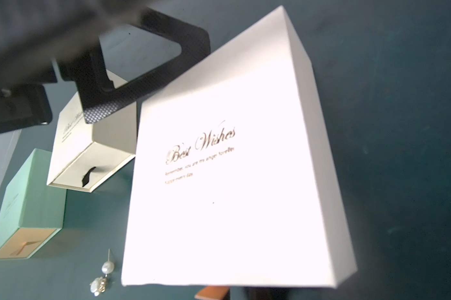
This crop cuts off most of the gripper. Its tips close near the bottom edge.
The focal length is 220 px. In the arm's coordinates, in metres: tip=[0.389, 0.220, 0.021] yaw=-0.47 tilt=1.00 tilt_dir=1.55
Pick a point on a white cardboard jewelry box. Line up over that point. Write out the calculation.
White cardboard jewelry box: pixel (237, 217)
Spot straight below the gripper: (233, 288)
Offset right in the image: about 0.019 m
Offset up in the image: about 0.023 m
Image right, in the arm's axes = (cos(yaw), sin(yaw)) = (cos(-0.47), sin(-0.47)) = (0.892, -0.453)
Image up, in the arm's axes = (-sin(yaw), cos(yaw)) = (0.453, 0.892)
Move = offset right * image right + offset up * image up = 0.019 * (0.892, -0.453) + 0.023 * (0.453, 0.892) = (0.027, 0.012) m
Goal = tip + move = (0.389, 0.220) + (0.027, 0.012) = (0.416, 0.232) m
Distance to move = sqrt(0.027^2 + 0.012^2) = 0.030 m
Lined up to begin with (within 0.02 m)? 0.030 >= 0.02, so no
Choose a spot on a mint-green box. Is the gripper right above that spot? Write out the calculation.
Mint-green box: pixel (30, 220)
Spot straight below the gripper: (233, 288)
Offset right in the image: about -0.243 m
Offset up in the image: about 0.046 m
Image right, in the arm's axes = (cos(yaw), sin(yaw)) = (cos(-0.47), sin(-0.47)) = (0.892, -0.453)
Image up, in the arm's axes = (-sin(yaw), cos(yaw)) = (0.453, 0.892)
Move = offset right * image right + offset up * image up = -0.243 * (0.892, -0.453) + 0.046 * (0.453, 0.892) = (-0.196, 0.151) m
Goal = tip + move = (0.389, 0.220) + (-0.196, 0.151) = (0.193, 0.371) m
Distance to move = sqrt((-0.196)^2 + 0.151^2) = 0.247 m
Lined up (within 0.02 m)? 0.247 >= 0.02, so no
